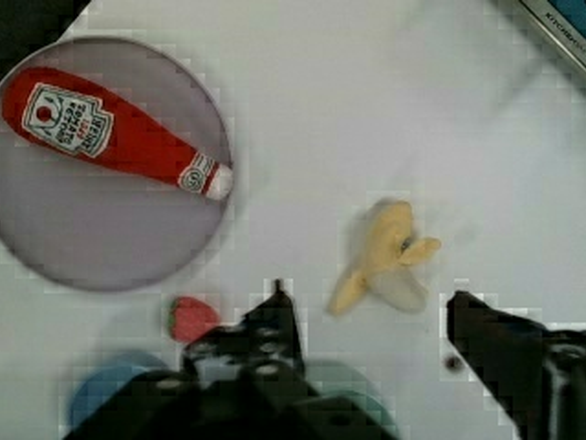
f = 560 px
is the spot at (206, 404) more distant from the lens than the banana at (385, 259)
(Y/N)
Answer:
N
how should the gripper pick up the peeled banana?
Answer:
gently, around its middle
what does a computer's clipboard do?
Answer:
it temporarily holds stuff you copy or cut so you can paste it somewhere else.
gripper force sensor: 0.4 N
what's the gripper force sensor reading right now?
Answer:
0.4 N
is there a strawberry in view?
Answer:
yes, there is
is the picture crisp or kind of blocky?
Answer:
kind of blocky and soft
